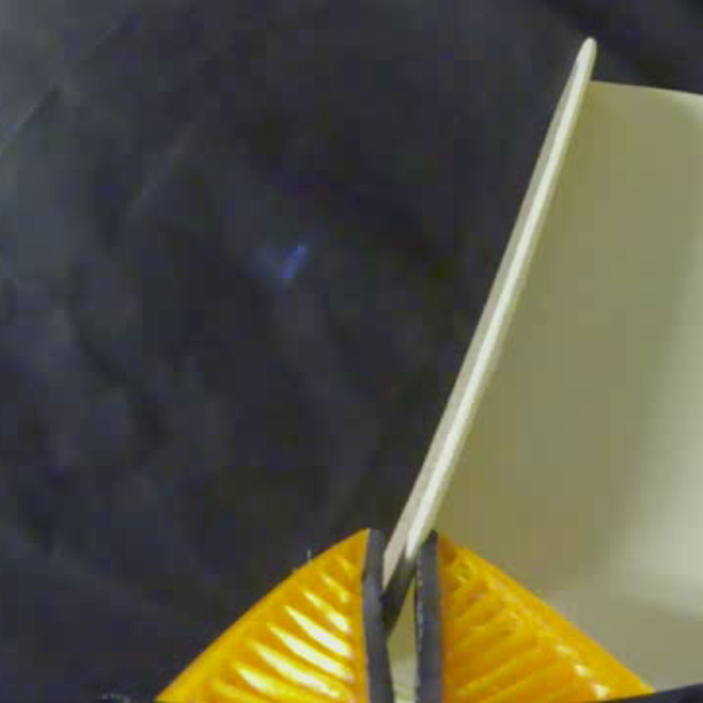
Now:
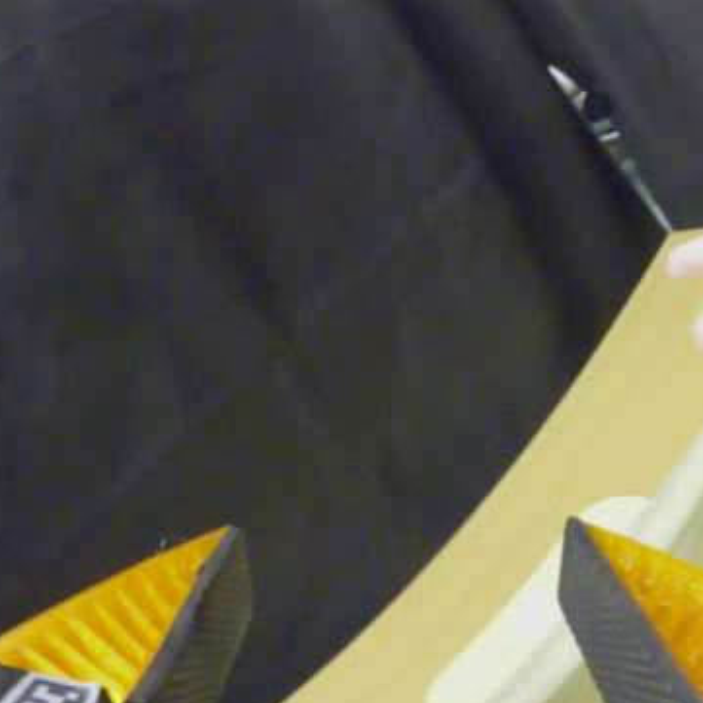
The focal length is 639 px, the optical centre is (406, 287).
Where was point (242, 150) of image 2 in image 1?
[331, 107]
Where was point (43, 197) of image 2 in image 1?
[137, 225]
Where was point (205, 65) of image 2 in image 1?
[249, 36]
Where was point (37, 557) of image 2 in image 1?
hidden
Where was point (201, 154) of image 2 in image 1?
[289, 125]
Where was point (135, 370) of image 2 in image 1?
[316, 377]
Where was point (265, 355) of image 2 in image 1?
[453, 315]
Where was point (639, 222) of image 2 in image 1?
out of view
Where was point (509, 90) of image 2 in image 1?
out of view
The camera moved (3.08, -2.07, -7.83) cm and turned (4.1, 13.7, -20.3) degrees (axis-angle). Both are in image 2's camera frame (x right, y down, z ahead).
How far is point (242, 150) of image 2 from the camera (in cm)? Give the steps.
Same point in image 1: (331, 107)
Lens distortion: too large to triangulate
Depth ≈ 57.6 cm
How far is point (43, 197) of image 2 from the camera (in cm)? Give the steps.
Same point in image 1: (137, 225)
Lens distortion: too large to triangulate
Depth ≈ 46.8 cm
